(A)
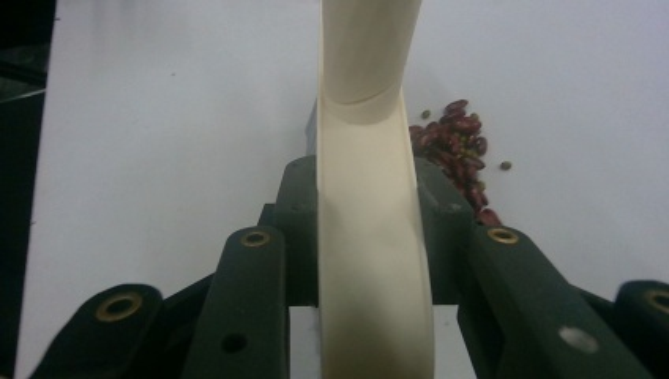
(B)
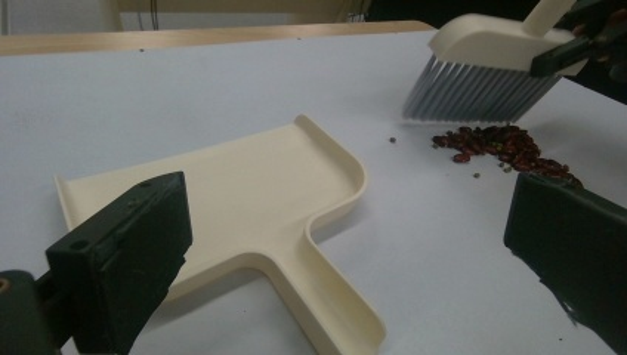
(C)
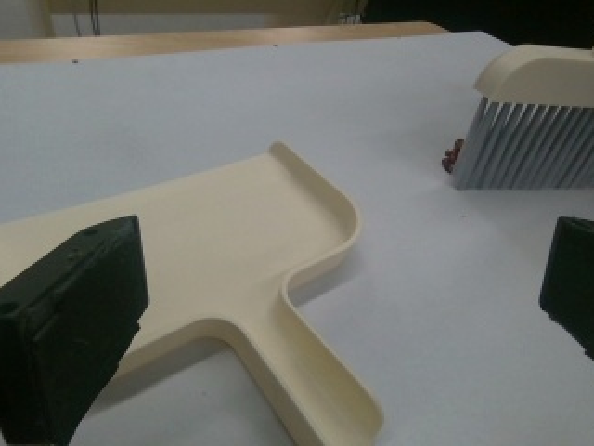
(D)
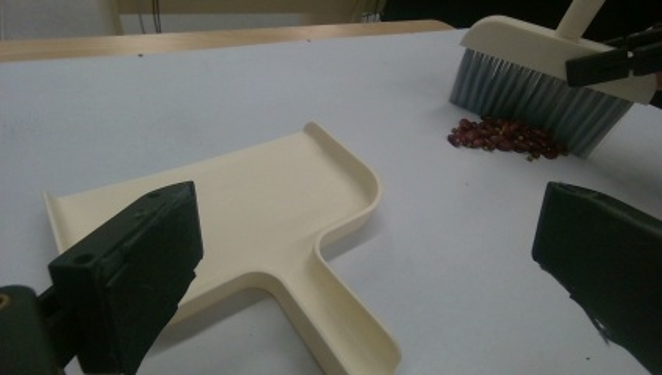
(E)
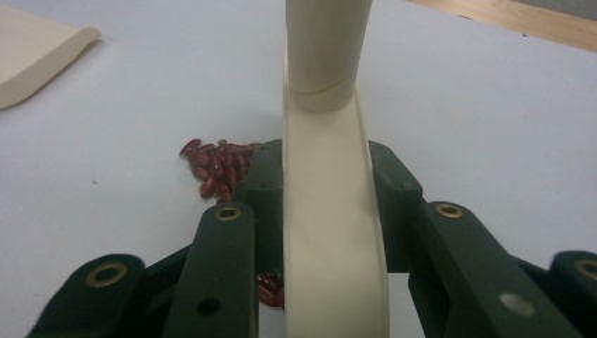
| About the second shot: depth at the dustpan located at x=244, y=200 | 20.8 cm |
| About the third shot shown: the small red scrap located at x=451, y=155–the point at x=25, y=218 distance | 28.5 cm |
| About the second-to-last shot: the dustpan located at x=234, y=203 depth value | 21.0 cm |
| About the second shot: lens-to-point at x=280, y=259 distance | 18.1 cm |
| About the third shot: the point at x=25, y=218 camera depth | 20.1 cm |
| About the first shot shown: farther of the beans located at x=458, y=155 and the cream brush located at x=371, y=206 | the beans |
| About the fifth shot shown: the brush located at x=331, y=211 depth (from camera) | 7.9 cm |
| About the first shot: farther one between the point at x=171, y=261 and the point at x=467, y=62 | the point at x=467, y=62 |
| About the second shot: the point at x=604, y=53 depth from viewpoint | 26.0 cm |
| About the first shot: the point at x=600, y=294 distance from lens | 15.2 cm |
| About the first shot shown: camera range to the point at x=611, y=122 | 19.8 cm |
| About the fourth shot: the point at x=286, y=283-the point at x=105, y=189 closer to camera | the point at x=286, y=283 |
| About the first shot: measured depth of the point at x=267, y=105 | 22.1 cm |
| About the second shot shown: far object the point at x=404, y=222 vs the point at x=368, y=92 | the point at x=368, y=92 |
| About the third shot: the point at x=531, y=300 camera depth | 22.3 cm |
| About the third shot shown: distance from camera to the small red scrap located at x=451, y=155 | 31.3 cm |
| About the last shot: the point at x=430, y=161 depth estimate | 19.9 cm |
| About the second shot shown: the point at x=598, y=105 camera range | 46.3 cm |
